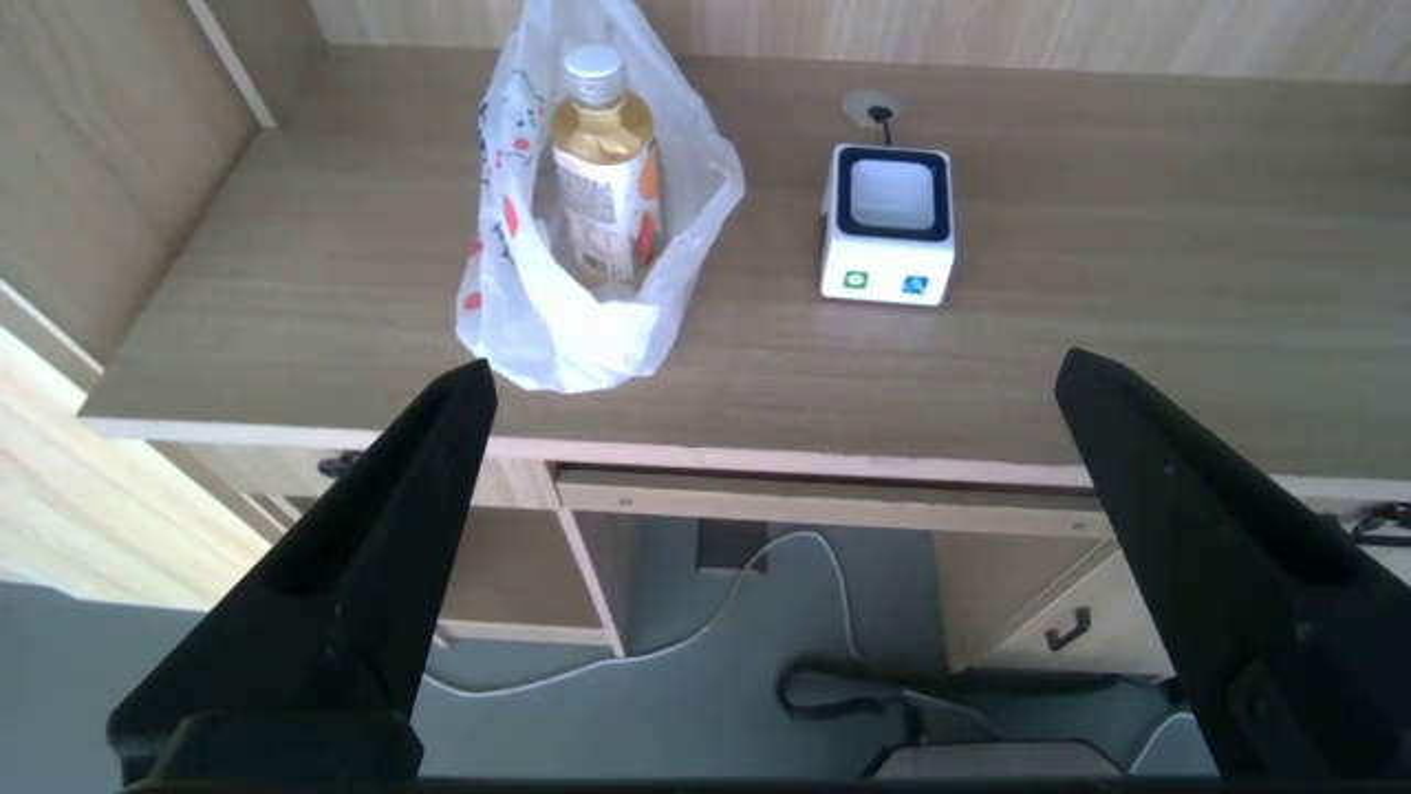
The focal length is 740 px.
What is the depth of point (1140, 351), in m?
0.562
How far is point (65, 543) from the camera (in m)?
0.903
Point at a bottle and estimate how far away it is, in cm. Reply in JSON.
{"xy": [605, 146], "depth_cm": 48.1}
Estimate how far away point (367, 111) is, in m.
0.721
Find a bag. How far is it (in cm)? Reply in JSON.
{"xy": [569, 340], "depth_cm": 47.7}
